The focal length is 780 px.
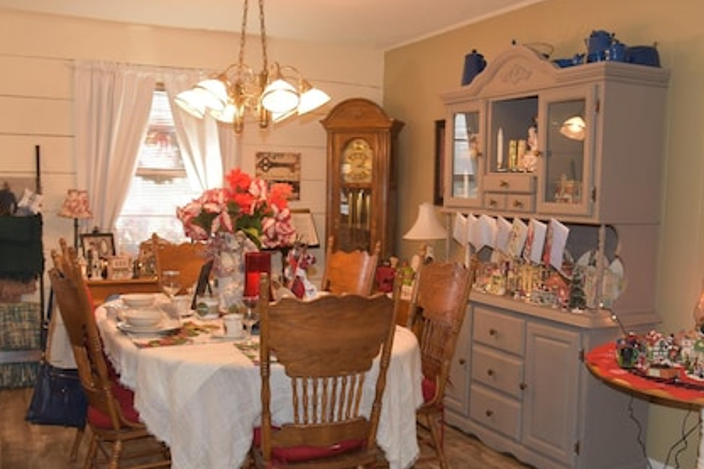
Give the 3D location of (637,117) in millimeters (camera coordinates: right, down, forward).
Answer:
(1304, -531, 3610)

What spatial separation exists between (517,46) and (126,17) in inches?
107

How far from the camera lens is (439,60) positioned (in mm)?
5495

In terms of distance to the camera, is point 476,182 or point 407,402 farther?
point 476,182

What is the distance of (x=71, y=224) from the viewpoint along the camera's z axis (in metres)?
5.36

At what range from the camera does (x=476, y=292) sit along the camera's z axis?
13.8ft

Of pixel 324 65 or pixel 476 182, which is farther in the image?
pixel 324 65

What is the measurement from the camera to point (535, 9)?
179 inches

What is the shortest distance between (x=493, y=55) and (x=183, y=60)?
218 centimetres

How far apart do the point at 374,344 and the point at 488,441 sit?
1785 mm

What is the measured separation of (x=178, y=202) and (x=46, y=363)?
223 centimetres

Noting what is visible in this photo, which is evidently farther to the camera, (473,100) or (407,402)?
(473,100)

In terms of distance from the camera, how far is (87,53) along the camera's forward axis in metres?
5.34

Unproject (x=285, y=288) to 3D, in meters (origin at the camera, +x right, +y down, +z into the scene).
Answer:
(-0.32, 0.26, 3.70)

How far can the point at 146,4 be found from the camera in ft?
16.0

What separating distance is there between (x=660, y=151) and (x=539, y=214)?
625 mm

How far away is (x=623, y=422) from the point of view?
145 inches

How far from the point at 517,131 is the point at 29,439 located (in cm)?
308

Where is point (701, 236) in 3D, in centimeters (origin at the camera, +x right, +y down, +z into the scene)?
(157, 1, 353)

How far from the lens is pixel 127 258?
17.2 ft

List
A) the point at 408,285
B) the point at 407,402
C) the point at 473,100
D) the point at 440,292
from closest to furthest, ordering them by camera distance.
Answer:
the point at 407,402 → the point at 440,292 → the point at 473,100 → the point at 408,285

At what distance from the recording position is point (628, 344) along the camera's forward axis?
117 inches

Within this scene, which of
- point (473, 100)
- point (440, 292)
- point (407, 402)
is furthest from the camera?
point (473, 100)
